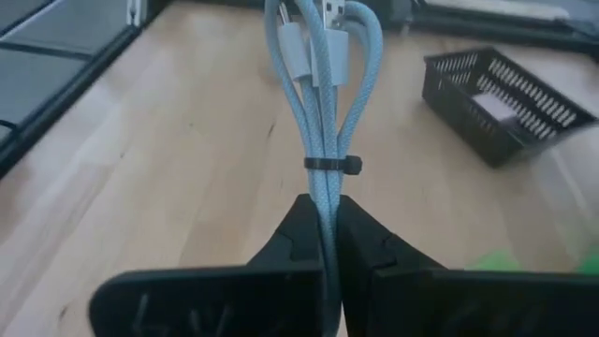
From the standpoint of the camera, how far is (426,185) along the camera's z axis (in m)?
0.31

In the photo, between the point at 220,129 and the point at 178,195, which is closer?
the point at 178,195

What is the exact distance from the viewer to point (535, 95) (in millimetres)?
350

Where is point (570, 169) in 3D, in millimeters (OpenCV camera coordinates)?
(304, 2, 336)

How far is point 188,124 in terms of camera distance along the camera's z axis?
1.105 ft

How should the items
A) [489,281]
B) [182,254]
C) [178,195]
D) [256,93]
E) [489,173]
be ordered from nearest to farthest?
[489,281], [182,254], [178,195], [489,173], [256,93]

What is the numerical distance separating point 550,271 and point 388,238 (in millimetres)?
276

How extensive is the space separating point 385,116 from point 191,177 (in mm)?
234

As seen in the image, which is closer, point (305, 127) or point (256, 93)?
point (305, 127)

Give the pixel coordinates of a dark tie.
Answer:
[332,164]

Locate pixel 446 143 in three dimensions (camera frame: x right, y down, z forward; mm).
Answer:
(171, -28, 349)

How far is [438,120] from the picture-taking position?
374mm

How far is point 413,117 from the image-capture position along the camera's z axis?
37.3 cm

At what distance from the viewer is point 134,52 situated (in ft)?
1.38

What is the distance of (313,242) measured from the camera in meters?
0.07

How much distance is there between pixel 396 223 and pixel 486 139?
0.14 metres

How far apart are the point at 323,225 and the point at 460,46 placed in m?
0.53

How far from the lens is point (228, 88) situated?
0.38m
